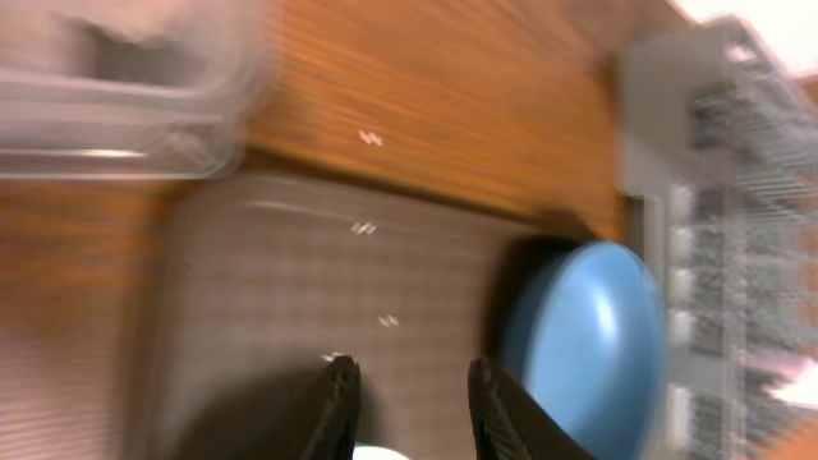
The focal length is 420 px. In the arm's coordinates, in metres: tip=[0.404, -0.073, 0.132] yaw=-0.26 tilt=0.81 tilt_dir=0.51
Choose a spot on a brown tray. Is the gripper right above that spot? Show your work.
Brown tray: pixel (320, 268)
Going straight down, the gripper lands at: (243, 313)
Gap right in the image ≈ 0.040 m
Gap up in the image ≈ 0.022 m
Image right, in the arm's axes = (cos(yaw), sin(yaw)) = (cos(-0.26), sin(-0.26)) = (0.966, -0.257)
Image up, in the arm's axes = (-sin(yaw), cos(yaw)) = (0.257, 0.966)
Move = gap right * image right + gap up * image up = 0.040 * (0.966, -0.257) + 0.022 * (0.257, 0.966) = (0.044, 0.011) m
New position = tip + move = (0.404, -0.073) + (0.044, 0.011) = (0.448, -0.062) m
Length of the move = sqrt(0.044^2 + 0.011^2) = 0.045 m
Lined up (within 0.02 m)? 0.045 >= 0.02, so no
